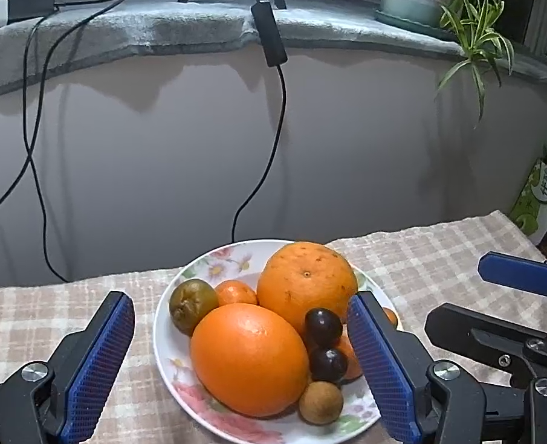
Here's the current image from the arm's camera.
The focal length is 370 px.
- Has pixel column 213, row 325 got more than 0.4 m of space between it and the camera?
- No.
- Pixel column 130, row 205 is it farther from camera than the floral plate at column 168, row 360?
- Yes.
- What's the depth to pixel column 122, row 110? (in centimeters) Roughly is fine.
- Maybe 36 cm.
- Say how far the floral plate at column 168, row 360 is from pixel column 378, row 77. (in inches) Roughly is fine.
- Around 16 in.
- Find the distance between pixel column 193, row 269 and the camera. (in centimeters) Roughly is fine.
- Roughly 28 cm from the viewpoint.
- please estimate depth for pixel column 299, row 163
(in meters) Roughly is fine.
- I'd estimate 0.49 m.
